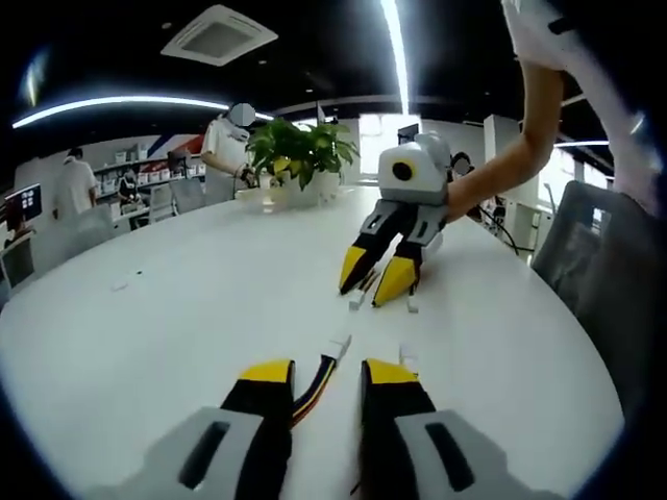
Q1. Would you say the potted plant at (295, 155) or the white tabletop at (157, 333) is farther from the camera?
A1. potted plant

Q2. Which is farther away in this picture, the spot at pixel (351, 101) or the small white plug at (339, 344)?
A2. spot at pixel (351, 101)

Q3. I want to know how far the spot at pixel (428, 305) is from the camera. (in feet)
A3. 0.6

